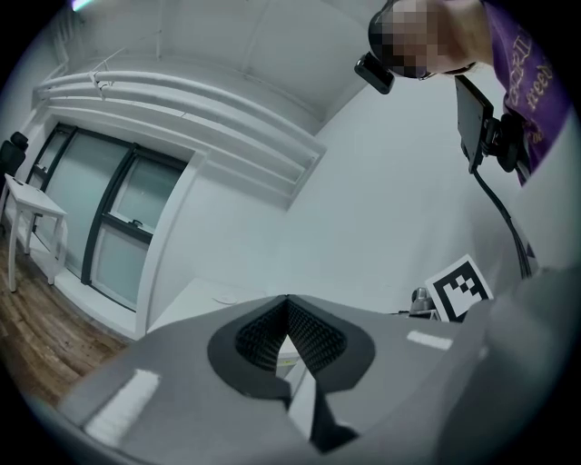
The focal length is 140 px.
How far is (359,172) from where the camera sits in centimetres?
65.8

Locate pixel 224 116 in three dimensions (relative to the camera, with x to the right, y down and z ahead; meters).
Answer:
(-0.512, -0.913, 0.849)

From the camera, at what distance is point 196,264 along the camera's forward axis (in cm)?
95.2

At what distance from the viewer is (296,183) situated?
4.676ft

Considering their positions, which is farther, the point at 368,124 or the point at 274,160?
the point at 274,160

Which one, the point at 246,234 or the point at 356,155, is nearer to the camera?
the point at 356,155

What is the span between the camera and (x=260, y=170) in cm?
129.0

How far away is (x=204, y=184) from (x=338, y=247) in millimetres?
1158

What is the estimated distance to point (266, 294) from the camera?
1.093 meters

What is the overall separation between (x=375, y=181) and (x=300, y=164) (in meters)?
0.838

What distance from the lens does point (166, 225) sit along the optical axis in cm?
85.1

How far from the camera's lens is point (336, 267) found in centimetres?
59.2

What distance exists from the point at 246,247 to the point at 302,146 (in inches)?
40.38

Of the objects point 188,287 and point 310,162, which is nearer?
point 188,287

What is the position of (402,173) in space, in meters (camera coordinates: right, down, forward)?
(0.455, -0.231, 0.431)

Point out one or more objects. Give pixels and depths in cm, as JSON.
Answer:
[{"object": "plate", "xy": [222, 298], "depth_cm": 70.5}]

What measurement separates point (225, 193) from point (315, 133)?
56.32 inches

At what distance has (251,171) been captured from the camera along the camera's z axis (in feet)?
4.094
